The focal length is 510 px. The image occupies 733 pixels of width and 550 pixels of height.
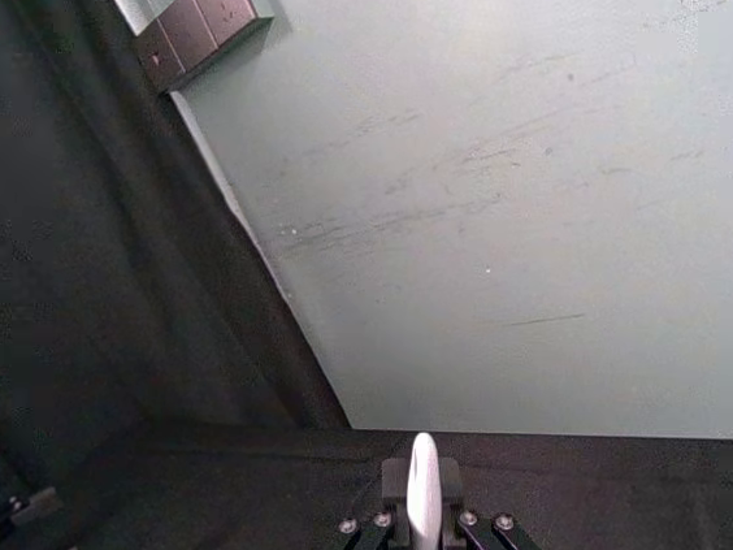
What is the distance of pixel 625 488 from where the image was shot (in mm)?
335

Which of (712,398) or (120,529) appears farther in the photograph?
(712,398)

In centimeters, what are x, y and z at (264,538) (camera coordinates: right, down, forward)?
(-9.1, 23.7, 45.6)

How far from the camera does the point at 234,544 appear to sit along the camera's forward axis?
0.468 meters

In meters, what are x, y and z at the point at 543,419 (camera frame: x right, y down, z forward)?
(0.282, 0.229, 0.796)

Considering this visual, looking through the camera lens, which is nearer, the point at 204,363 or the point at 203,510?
the point at 203,510

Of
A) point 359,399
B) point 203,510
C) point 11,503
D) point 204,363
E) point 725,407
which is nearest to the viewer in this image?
point 11,503

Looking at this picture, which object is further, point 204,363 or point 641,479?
point 204,363

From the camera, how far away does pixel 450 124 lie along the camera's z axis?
2.176 ft

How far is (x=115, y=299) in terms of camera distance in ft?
2.833

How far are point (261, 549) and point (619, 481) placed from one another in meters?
0.302

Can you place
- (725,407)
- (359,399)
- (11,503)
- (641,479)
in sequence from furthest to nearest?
(359,399) > (725,407) > (11,503) > (641,479)

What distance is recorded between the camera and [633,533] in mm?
306

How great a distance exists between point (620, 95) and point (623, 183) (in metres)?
0.100

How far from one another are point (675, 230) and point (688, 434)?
30.2 cm

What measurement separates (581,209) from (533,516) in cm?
40.0

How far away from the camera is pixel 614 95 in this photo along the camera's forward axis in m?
0.552

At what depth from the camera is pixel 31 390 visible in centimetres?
80.1

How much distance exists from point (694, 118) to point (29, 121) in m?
0.897

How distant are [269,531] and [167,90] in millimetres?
714

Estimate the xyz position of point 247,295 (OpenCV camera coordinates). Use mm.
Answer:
(-215, 38, 937)

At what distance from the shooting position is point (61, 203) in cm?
81.6

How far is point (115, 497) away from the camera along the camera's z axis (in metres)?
0.658
